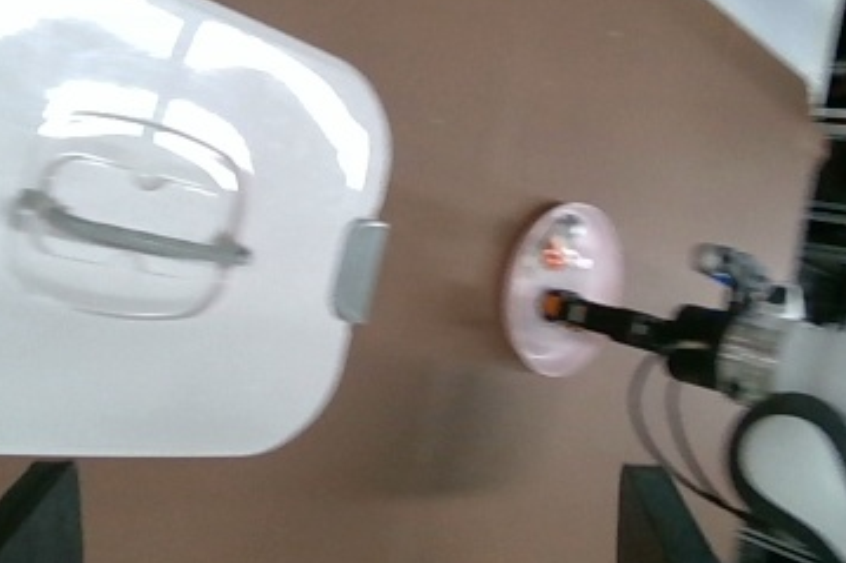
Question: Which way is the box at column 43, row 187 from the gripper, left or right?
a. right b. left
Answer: b.

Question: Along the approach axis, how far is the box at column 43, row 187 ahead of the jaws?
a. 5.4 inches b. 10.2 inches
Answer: b.

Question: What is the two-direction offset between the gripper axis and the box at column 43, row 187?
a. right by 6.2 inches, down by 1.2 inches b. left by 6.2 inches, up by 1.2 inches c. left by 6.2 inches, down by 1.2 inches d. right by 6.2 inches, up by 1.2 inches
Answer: b.

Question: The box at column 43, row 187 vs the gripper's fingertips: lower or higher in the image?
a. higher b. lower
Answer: a.

